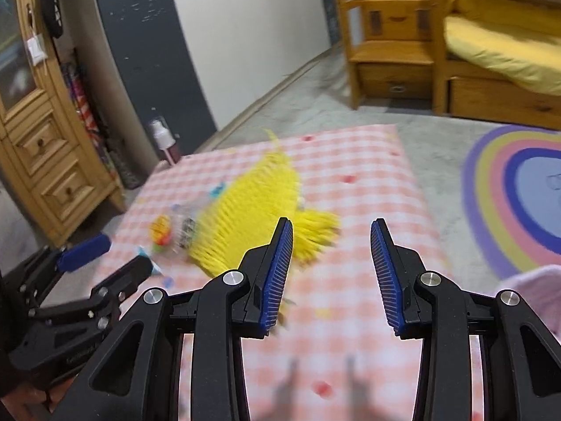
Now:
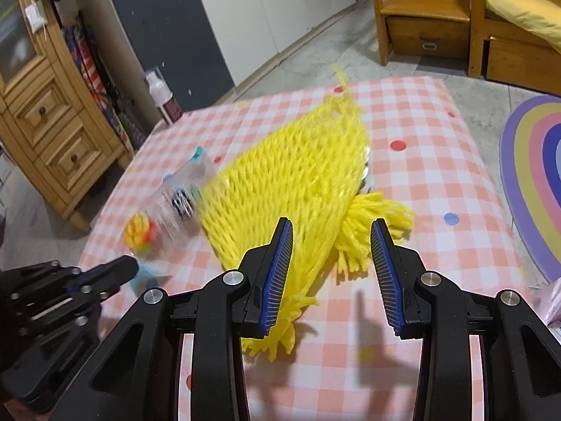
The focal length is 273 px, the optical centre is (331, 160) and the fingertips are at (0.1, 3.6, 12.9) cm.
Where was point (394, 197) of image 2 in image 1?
[346, 219]
